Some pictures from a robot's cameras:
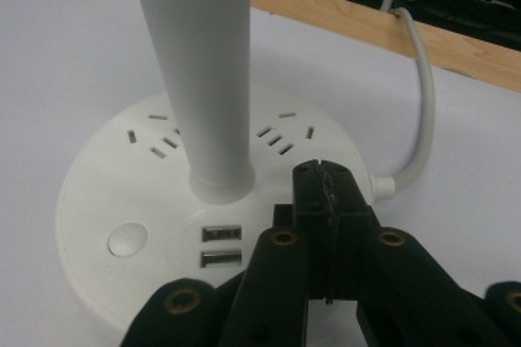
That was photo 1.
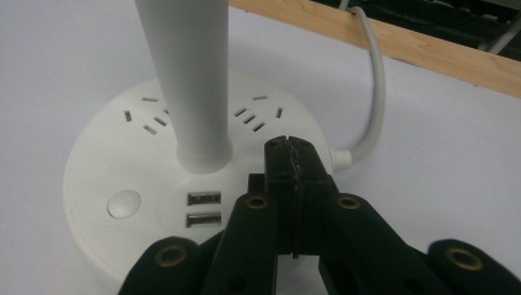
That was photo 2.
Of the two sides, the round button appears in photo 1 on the left.
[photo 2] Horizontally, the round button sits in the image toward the left.
